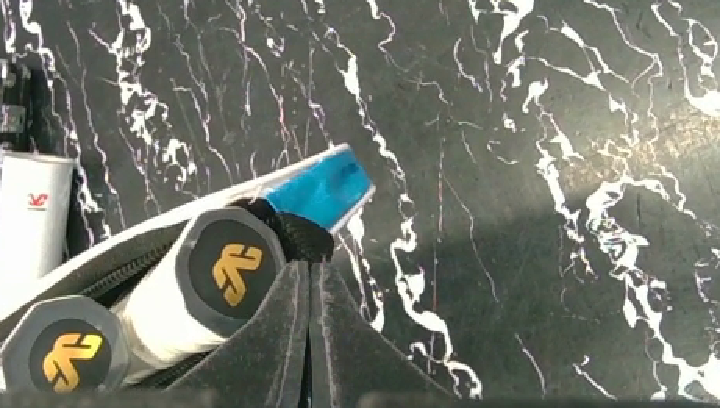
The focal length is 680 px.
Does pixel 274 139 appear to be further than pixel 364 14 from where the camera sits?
Yes

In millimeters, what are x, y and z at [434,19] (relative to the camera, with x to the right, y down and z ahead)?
(51, -127, 466)

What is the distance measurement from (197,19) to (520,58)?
11.47 inches

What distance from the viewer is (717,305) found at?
38.1 centimetres

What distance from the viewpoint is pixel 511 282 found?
1.444 feet

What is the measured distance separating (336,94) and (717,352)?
29.6 cm

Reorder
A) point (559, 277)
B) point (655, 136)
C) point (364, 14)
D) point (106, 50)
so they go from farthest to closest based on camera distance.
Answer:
point (106, 50) > point (364, 14) > point (559, 277) > point (655, 136)

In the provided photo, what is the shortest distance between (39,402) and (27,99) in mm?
753

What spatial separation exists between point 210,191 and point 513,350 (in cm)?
28.1

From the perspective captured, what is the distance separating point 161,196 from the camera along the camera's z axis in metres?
0.60

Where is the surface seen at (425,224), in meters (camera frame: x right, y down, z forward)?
(0.044, 0.014, 0.471)

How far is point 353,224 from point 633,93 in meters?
0.21

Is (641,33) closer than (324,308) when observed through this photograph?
No

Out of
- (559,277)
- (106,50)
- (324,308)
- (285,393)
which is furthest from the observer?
(106,50)

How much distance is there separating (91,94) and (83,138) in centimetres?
4.4

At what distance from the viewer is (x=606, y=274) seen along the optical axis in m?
0.41

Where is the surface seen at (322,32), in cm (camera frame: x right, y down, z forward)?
(-3.0, -13.1, 51.3)

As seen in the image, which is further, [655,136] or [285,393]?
[655,136]

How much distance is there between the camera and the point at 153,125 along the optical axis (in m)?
0.61

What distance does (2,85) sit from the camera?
669 mm

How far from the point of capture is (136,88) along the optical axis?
61.9cm

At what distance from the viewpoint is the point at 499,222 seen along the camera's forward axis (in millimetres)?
444

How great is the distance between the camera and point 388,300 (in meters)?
0.48
